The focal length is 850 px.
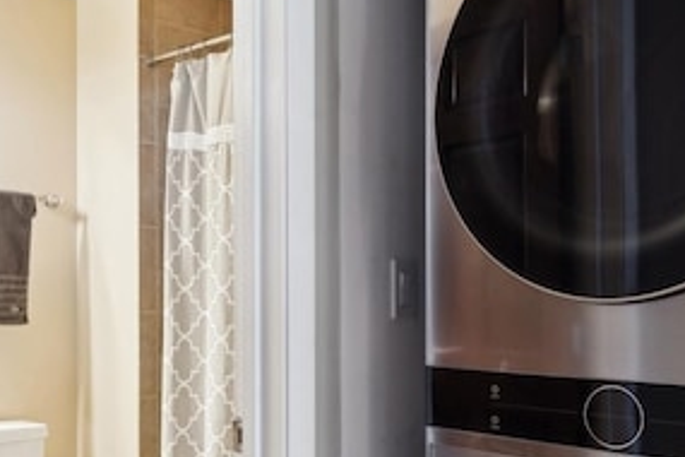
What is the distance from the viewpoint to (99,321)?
329 centimetres

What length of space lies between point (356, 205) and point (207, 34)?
85.7 inches

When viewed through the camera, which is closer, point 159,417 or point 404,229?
point 404,229

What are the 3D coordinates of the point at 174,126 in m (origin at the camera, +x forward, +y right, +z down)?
(3.11, -0.62, -0.36)

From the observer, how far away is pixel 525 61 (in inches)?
50.8

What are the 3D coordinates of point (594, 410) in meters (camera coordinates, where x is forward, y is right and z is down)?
(1.15, 0.34, 0.25)

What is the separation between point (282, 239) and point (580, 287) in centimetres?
49

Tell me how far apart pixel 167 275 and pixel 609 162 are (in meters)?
2.14

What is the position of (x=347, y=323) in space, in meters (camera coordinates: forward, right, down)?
(1.47, 0.01, 0.17)

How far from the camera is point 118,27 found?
3321mm

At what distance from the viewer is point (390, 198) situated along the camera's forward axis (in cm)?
158

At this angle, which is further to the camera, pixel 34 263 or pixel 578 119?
pixel 34 263

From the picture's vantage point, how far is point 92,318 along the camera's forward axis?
3326 mm

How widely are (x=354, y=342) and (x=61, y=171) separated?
2.29m

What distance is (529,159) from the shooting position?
127 centimetres

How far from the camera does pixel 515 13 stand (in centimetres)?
131

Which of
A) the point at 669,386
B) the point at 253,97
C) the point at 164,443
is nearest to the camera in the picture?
the point at 669,386

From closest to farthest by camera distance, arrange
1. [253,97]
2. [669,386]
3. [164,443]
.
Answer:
[669,386] < [253,97] < [164,443]

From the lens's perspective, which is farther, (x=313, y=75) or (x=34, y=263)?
(x=34, y=263)

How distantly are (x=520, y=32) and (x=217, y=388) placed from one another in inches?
76.2

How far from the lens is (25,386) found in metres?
3.21

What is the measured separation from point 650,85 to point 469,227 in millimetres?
324

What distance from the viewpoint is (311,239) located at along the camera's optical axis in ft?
4.71
